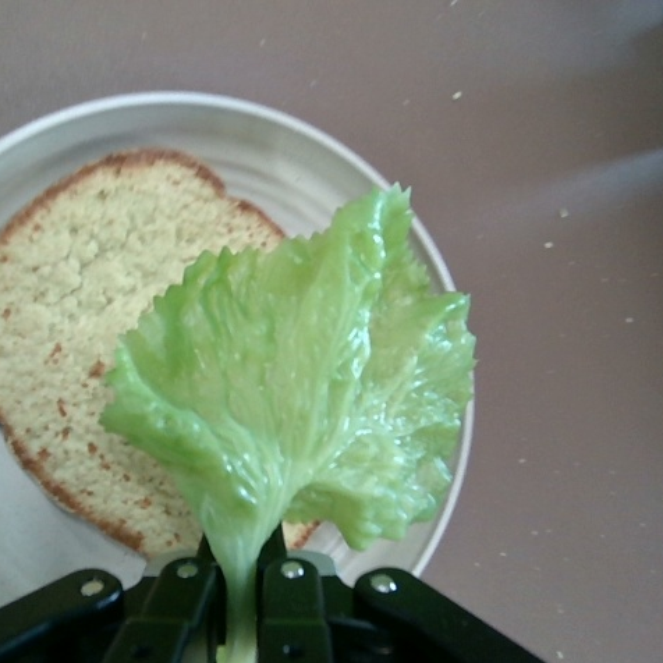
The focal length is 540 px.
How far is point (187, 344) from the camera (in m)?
0.13
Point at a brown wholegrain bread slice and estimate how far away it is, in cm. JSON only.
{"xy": [82, 369], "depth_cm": 16.1}
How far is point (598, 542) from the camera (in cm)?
26.3
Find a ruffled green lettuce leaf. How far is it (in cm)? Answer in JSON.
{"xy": [305, 396], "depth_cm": 12.5}
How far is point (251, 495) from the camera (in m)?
0.12
